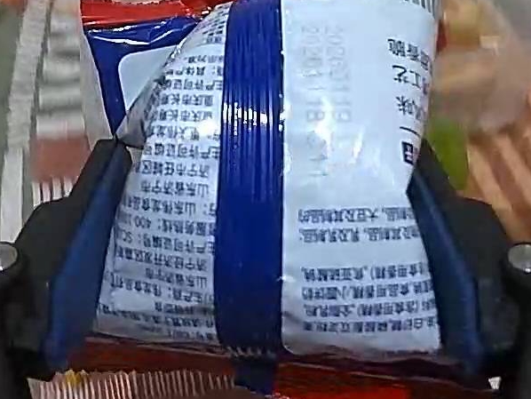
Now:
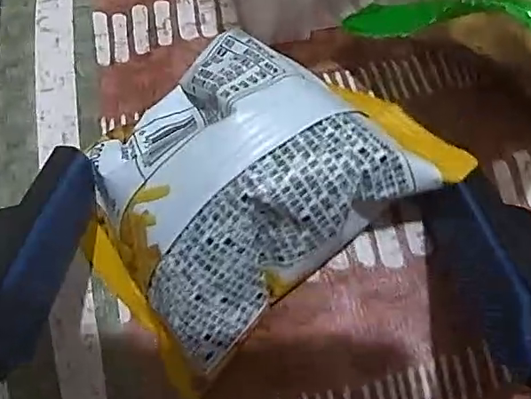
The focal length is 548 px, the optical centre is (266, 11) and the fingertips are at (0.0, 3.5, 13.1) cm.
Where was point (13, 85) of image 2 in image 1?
out of view
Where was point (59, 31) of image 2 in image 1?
[13, 191]
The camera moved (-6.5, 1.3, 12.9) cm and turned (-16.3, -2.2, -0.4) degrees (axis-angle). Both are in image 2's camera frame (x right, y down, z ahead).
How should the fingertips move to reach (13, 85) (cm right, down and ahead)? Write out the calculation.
Match in image 1: out of view, so can't triangulate
Depth by eye ≈ 13.9 cm
Right of the camera ≈ -7.0 cm
Down from the camera ≈ 2.0 cm
From the fingertips = (right, down, depth) - fingertips = (-7.0, 2.0, 13.9) - (0.0, 3.5, 13.1) = (-7.0, -1.5, 0.8) cm
Would closing now pinch that exact spot? no
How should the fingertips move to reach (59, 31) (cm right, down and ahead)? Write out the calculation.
Match in image 1: (13, 191)
Lens distortion: too large to triangulate
Depth by eye ≈ 15.0 cm
Right of the camera ≈ -6.0 cm
Down from the camera ≈ 0.6 cm
From the fingertips = (right, down, depth) - fingertips = (-6.0, 0.6, 15.0) - (0.0, 3.5, 13.1) = (-6.0, -2.9, 1.9) cm
Would closing now pinch that exact spot? no
